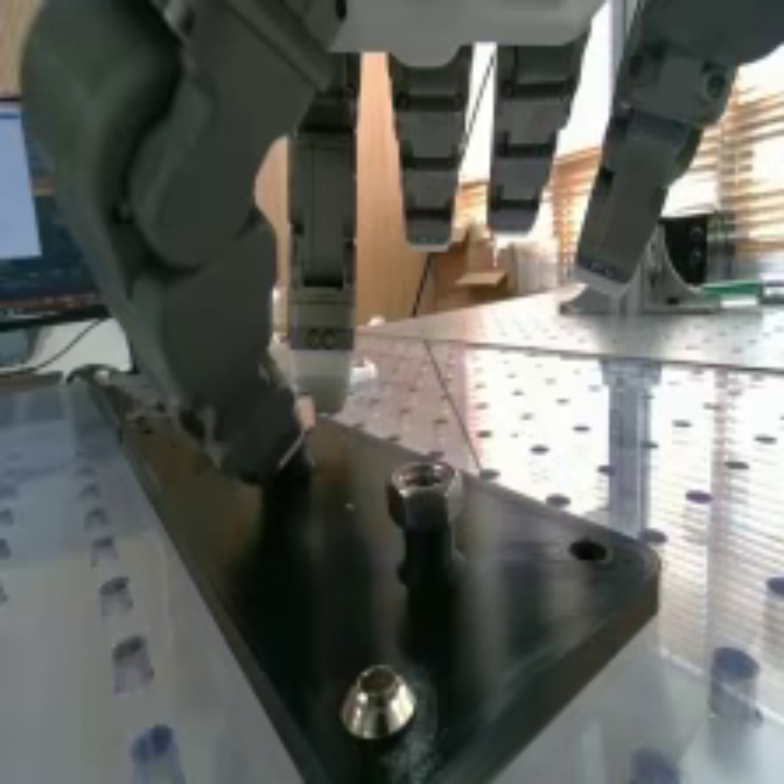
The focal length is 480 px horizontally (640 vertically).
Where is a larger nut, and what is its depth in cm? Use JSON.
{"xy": [421, 495], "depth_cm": 8.4}
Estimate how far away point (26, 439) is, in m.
0.24
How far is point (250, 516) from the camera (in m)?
0.12
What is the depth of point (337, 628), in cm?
7.9
